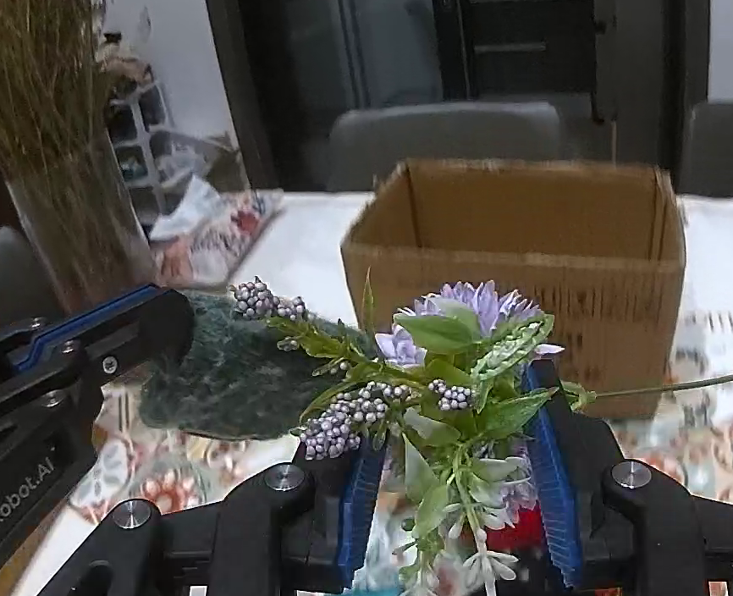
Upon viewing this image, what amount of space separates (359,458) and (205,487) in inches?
14.32

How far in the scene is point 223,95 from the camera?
1.737 m

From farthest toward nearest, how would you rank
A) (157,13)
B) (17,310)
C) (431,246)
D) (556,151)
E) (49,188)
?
(157,13) > (17,310) > (556,151) > (431,246) > (49,188)

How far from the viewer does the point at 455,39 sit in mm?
1421

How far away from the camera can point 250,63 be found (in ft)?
5.753

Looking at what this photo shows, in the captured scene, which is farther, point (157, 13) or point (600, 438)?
point (157, 13)

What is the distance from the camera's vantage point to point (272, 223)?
0.769 meters

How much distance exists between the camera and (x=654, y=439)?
34.6 centimetres

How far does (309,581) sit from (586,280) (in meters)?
0.271

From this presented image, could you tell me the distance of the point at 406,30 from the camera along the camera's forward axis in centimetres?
149.0

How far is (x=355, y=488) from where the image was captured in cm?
8.7

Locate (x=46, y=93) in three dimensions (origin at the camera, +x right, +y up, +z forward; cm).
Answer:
(-28.2, 16.0, 36.0)

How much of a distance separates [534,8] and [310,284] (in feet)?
9.862

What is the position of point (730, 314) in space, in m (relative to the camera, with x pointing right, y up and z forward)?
(0.351, -0.025, 0.420)

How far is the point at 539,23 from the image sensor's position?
111.21 inches

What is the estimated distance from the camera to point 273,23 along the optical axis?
5.363 feet

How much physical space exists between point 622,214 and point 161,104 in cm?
186.3

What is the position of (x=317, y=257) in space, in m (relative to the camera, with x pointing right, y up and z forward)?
(-0.062, 0.050, 0.664)

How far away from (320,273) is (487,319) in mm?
515

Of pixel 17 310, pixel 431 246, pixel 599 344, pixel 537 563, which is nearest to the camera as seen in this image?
pixel 537 563

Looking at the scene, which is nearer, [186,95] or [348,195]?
[348,195]

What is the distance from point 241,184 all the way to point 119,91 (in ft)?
1.954

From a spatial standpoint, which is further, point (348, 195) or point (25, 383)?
point (348, 195)
